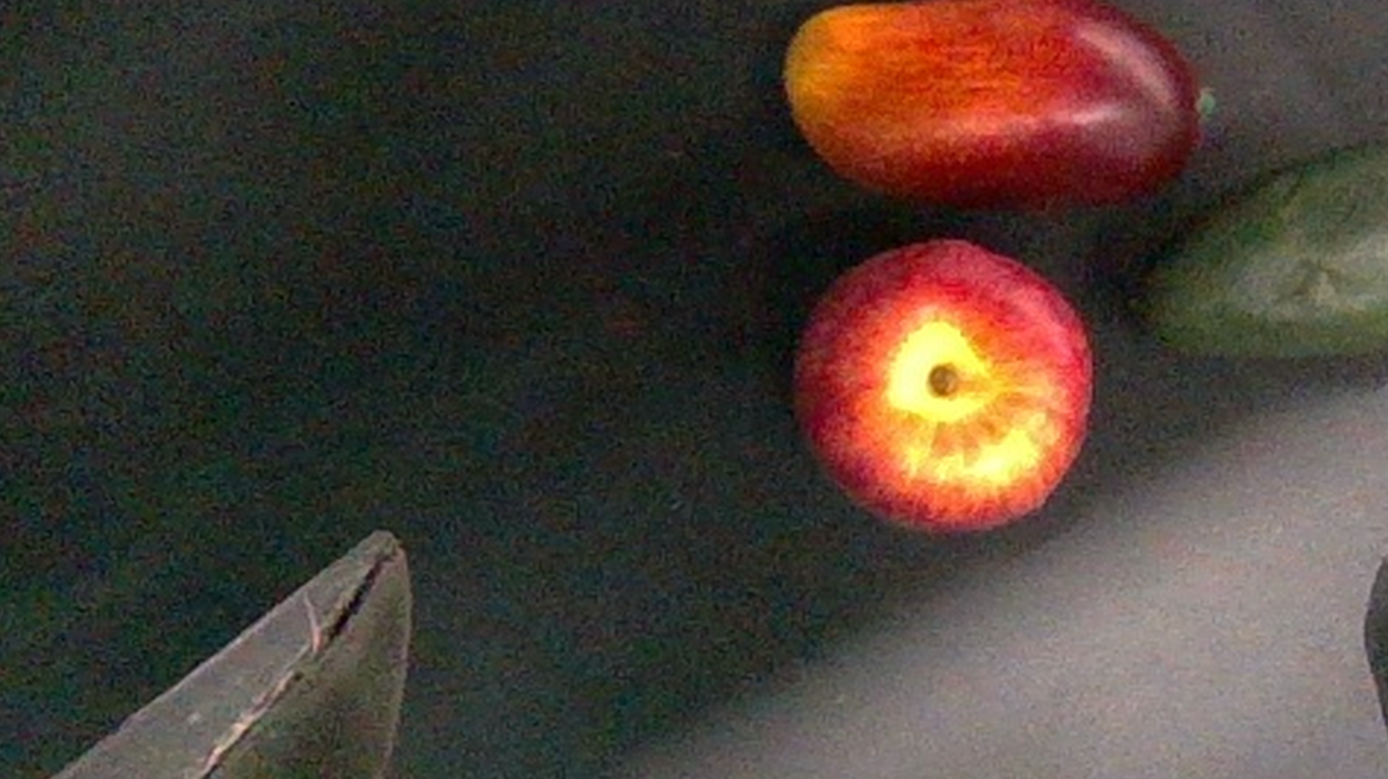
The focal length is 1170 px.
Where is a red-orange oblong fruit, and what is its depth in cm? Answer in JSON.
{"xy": [997, 92], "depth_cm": 33.2}
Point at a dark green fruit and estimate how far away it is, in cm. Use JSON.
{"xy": [1333, 250], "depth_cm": 30.0}
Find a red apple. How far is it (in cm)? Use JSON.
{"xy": [944, 382], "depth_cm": 28.8}
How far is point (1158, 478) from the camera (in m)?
0.337
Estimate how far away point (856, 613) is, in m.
0.343
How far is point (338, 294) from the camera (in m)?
0.408
